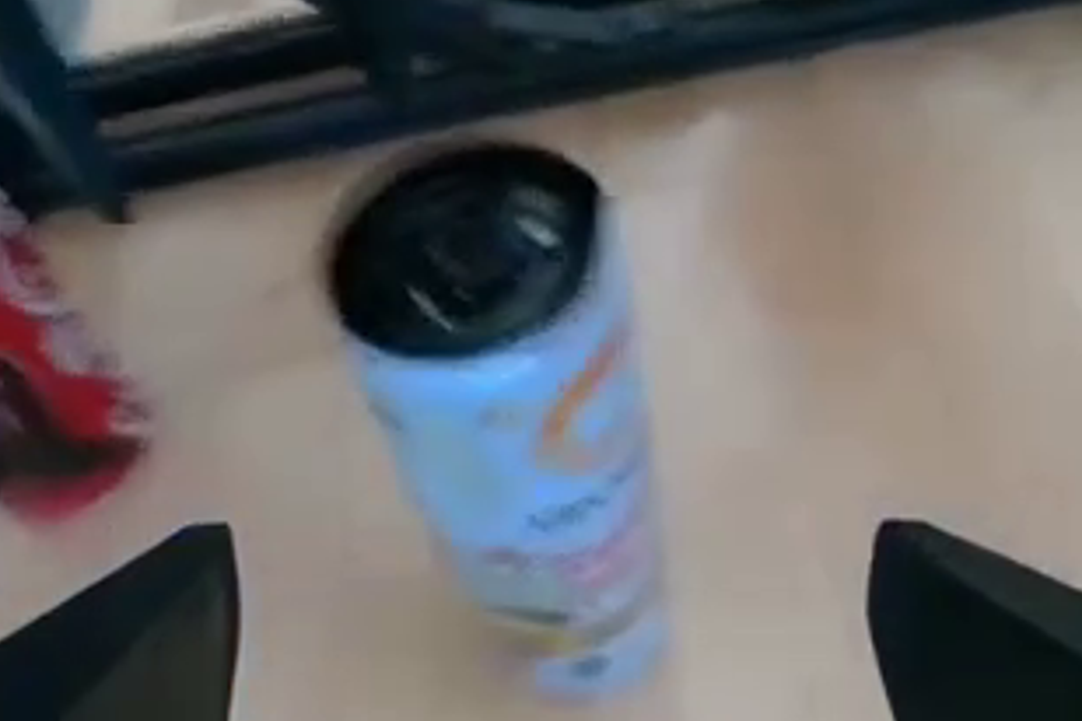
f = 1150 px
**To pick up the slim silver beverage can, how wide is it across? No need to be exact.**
2 inches wide.

